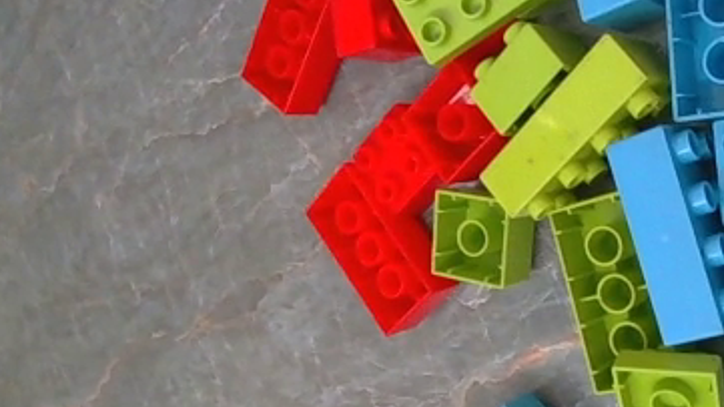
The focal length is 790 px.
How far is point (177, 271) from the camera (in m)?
0.419
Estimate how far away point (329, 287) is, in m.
0.356
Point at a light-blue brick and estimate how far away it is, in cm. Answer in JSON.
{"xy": [660, 165], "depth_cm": 22.9}
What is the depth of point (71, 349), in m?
0.494
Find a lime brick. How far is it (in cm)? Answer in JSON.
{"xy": [674, 405], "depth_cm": 24.7}
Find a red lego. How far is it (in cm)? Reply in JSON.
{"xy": [291, 69], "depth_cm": 32.0}
